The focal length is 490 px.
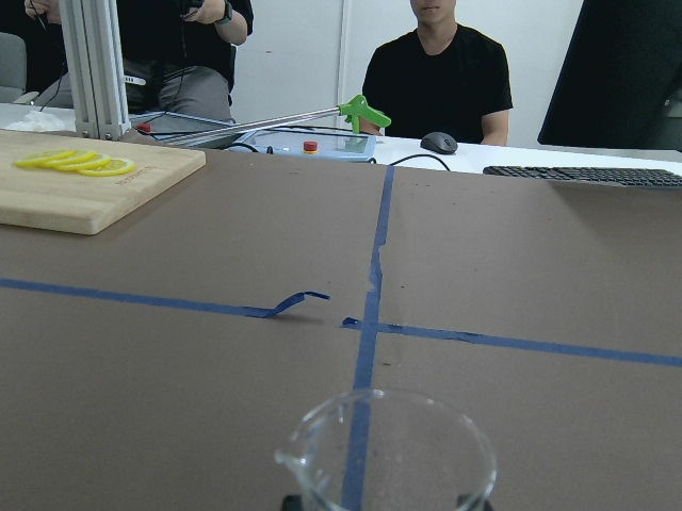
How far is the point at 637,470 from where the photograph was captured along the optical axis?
0.745 ft

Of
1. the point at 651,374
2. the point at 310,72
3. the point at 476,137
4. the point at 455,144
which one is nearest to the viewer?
the point at 651,374

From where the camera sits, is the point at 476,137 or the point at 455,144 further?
the point at 476,137

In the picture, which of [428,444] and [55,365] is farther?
[55,365]

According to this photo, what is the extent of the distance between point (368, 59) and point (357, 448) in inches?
96.15

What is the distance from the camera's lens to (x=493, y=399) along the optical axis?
0.26 meters

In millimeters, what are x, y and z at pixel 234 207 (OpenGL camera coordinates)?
(-109, 48, -500)

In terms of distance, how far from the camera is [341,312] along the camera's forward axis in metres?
0.33

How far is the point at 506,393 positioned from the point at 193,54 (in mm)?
1655

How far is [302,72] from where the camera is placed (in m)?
2.48

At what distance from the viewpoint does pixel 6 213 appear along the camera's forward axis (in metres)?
0.42

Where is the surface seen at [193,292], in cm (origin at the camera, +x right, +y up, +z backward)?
(-10.4, -2.7, -34.4)

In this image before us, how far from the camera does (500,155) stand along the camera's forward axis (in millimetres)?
1230

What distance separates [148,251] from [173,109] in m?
1.28

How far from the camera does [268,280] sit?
367 millimetres

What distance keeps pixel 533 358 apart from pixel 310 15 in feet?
7.90

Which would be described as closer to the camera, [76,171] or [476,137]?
[76,171]

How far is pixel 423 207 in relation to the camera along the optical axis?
53.8 centimetres

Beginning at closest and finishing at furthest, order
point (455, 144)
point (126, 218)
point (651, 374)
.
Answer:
point (651, 374) < point (126, 218) < point (455, 144)

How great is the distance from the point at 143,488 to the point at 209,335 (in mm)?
108

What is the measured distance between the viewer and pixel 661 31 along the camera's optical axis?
64.3cm

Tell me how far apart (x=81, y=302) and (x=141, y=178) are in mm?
216

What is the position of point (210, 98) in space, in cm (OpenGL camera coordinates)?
(-40.5, 47.8, -151.5)
